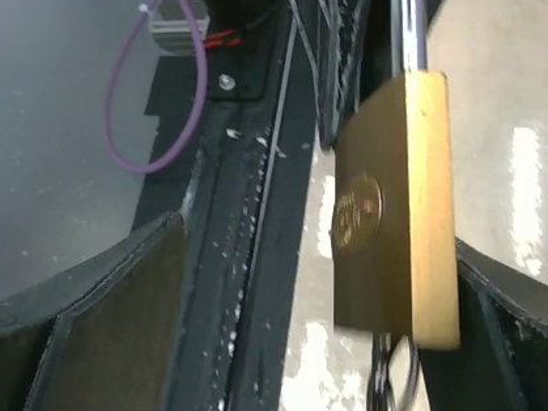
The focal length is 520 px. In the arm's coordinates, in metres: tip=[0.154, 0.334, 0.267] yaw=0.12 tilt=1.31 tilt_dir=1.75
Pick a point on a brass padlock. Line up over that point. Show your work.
Brass padlock: pixel (393, 231)
Going straight down, the gripper lands at: (371, 326)
Offset right in the picture ≈ 0.030 m
Offset up in the picture ≈ -0.017 m (measured parallel to the ground, though from here the point appears above the landing spot)
Picture right, in the arm's axes = (cos(yaw), sin(yaw)) = (cos(0.12), sin(0.12)) = (0.993, 0.120)
Picture up, in the arm's axes = (-sin(yaw), cos(yaw)) = (-0.120, 0.993)
Move = offset right × picture right + offset up × picture up = 0.030 × (0.993, 0.120) + (-0.017) × (-0.120, 0.993) = (0.032, -0.013) m
Target = tip + move = (0.154, 0.334) + (0.032, -0.013) = (0.186, 0.321) m
Length of the move = √(0.032² + (-0.013)²) = 0.035 m
Lined up to begin with (within 0.02 m)? 0.035 ≥ 0.02, so no
